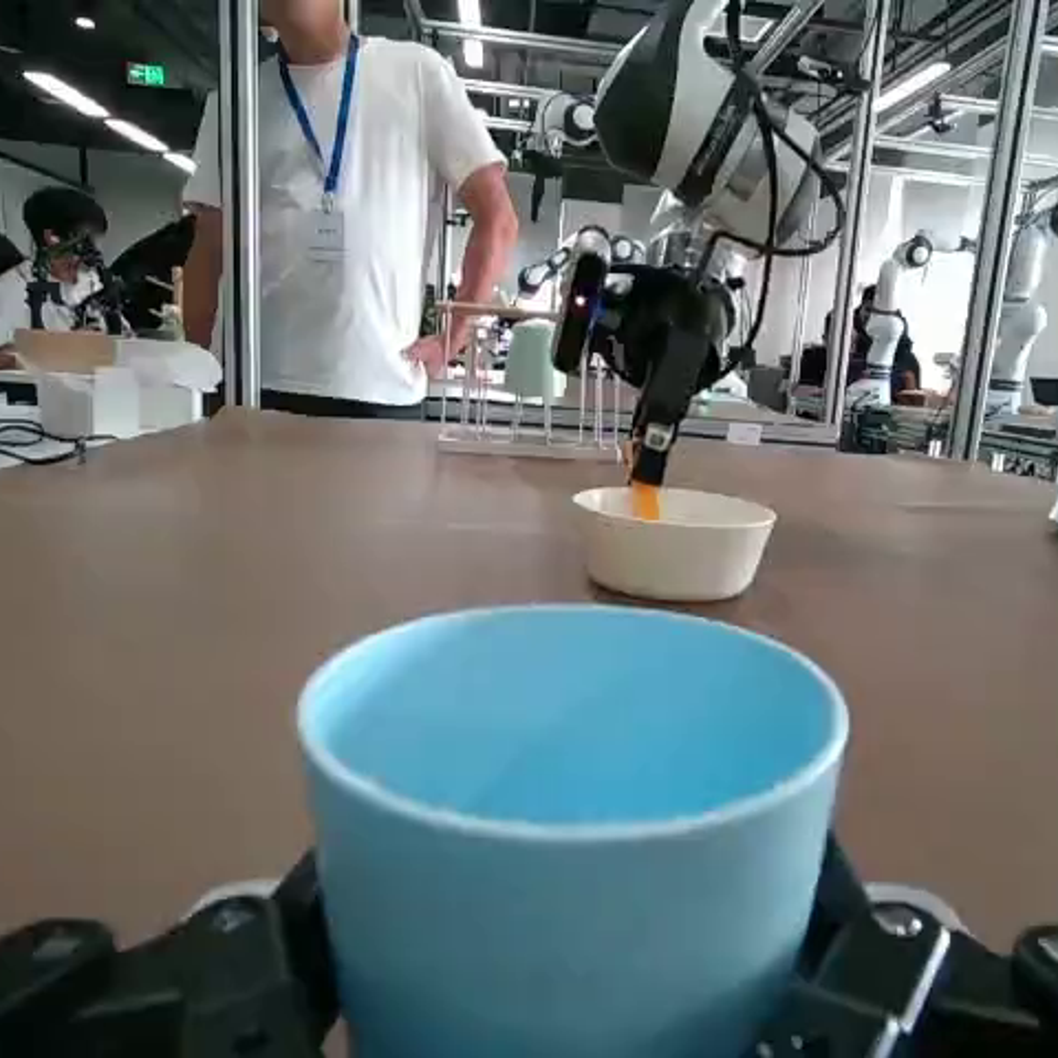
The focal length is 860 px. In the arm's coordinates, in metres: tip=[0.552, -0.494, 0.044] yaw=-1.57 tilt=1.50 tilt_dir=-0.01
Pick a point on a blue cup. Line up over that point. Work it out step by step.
Blue cup: pixel (565, 849)
Going straight down, the gripper lands at: (591, 818)
Offset right in the image ≈ 0.000 m
Offset up in the image ≈ -0.067 m
Image right, in the arm's axes = (cos(yaw), sin(yaw)) = (cos(-1.57), sin(-1.57)) = (0.001, -1.000)
Image up, in the arm's axes = (-sin(yaw), cos(yaw)) = (1.000, 0.001)
Move = offset right * image right + offset up * image up = 0.000 * (0.001, -1.000) + (-0.067) * (1.000, 0.001) = (-0.067, 0.000) m
New position = tip + move = (0.552, -0.494) + (-0.067, 0.000) = (0.485, -0.494) m
Length of the move = sqrt((-0.067)^2 + 0.000^2) = 0.067 m
Lined up already (within 0.02 m)? 0.067 >= 0.02, so no
